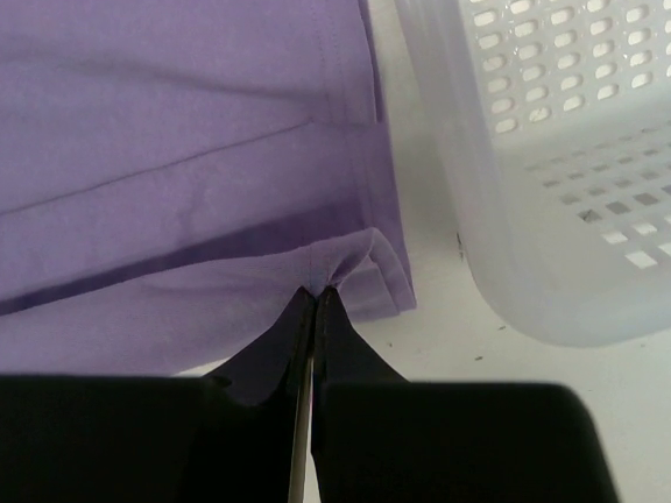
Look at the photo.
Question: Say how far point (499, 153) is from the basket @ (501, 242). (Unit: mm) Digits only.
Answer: 101

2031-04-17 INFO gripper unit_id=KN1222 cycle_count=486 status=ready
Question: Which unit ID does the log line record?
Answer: KN1222

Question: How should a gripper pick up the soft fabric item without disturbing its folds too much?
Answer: Pinch it gently at an edge through all the layers, then lift slowly while supporting it from below if possible.

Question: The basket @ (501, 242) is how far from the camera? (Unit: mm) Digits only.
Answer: 128

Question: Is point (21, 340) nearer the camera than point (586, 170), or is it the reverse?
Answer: point (586, 170)

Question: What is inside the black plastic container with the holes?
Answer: The container is white, not black, and no contents are visible in it.

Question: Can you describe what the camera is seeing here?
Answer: A purple piece of fabric with stitched hems lies in folds on a pale surface. Part of a white plastic basket with rows of small holes stands at the upper right. Dark gripper fingers reach in from the bottom, with their tips meeting at the edge of the cloth.

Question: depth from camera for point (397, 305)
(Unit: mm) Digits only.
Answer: 239

